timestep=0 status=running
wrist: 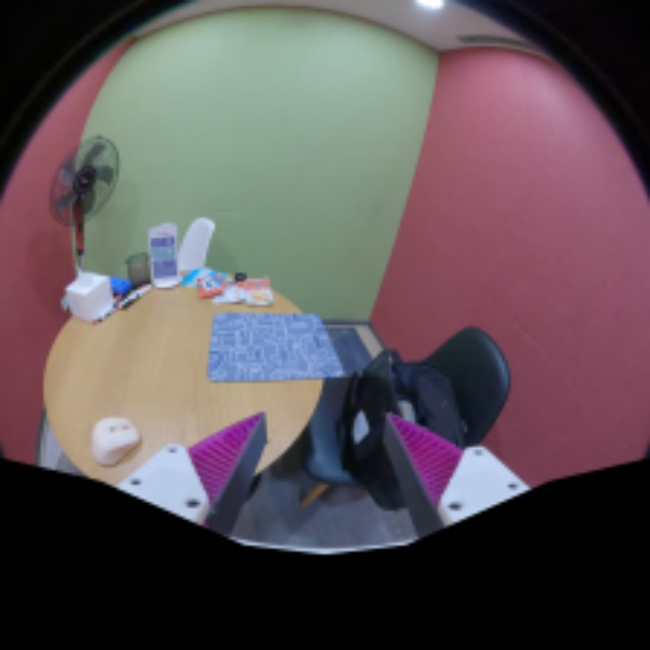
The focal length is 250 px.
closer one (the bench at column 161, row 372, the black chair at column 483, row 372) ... The bench
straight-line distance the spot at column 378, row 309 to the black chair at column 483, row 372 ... 1376 millimetres
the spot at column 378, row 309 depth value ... 2008 millimetres
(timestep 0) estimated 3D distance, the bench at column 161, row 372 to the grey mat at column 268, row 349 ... 257 millimetres
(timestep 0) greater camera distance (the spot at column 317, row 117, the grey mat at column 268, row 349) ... The spot at column 317, row 117
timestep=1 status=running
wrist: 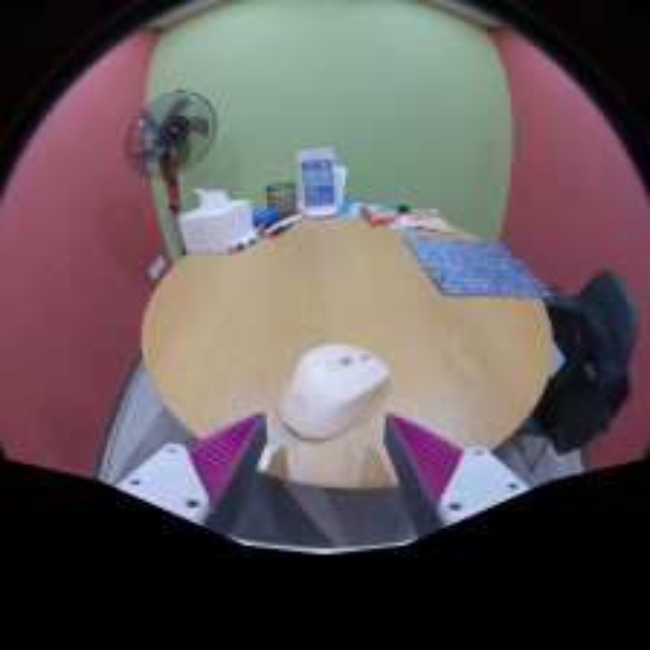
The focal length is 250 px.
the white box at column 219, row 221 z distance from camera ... 471 millimetres
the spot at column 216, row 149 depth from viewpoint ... 1092 millimetres
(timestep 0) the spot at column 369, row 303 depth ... 2047 millimetres
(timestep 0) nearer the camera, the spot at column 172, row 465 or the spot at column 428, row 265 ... The spot at column 172, row 465
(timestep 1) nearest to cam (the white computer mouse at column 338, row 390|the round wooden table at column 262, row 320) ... The white computer mouse
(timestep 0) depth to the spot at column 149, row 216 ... 1152 millimetres
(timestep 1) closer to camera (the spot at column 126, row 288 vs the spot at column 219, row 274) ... The spot at column 219, row 274
